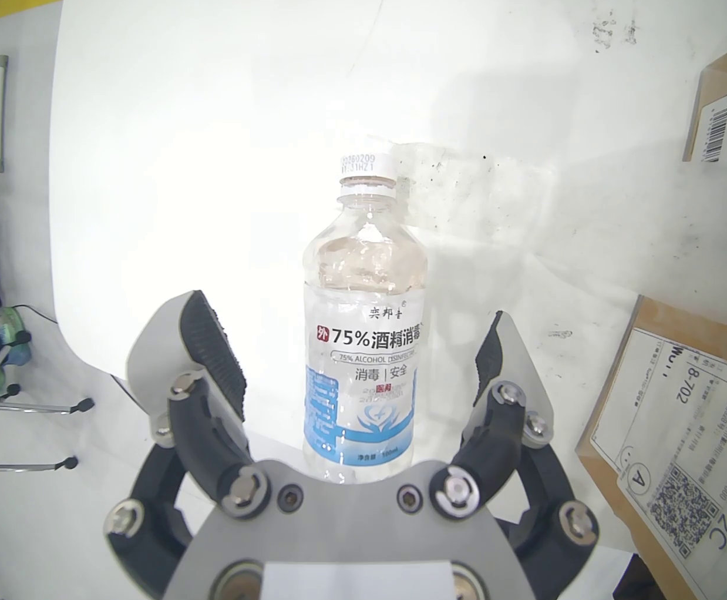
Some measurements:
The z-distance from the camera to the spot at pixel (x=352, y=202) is 14 cm.
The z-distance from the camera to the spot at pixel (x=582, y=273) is 16 cm.
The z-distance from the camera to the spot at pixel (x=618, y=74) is 14 cm.
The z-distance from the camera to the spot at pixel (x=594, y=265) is 16 cm.
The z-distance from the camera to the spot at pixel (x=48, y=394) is 121 cm.
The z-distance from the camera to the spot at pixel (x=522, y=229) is 16 cm.
